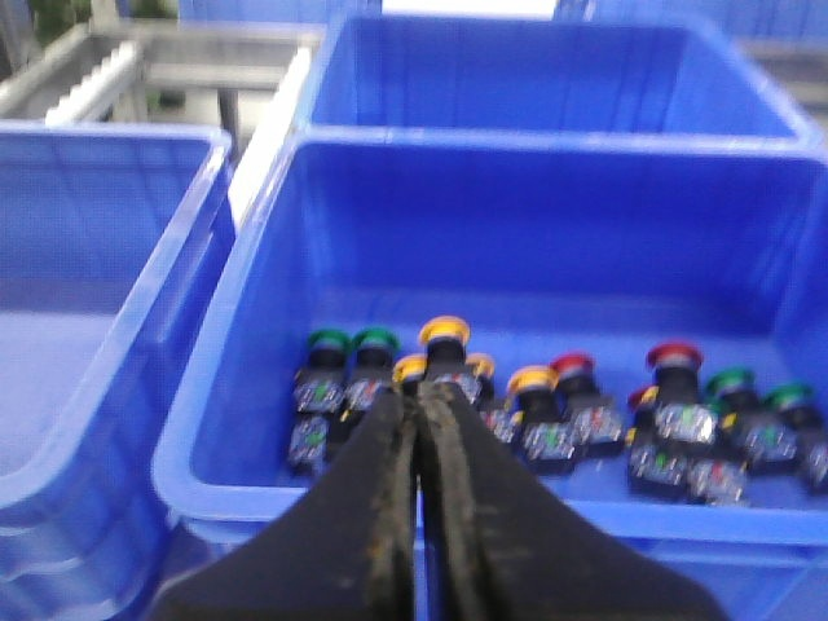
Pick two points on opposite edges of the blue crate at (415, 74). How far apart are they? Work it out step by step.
Real size ~ 43.4 cm
Opposite edges: (315, 69), (779, 88)
Size in the image = sqrt((779 - 315)**2 + (88 - 69)**2) = 464 px
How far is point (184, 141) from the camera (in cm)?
49.9
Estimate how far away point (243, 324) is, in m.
0.358
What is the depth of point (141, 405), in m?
0.355
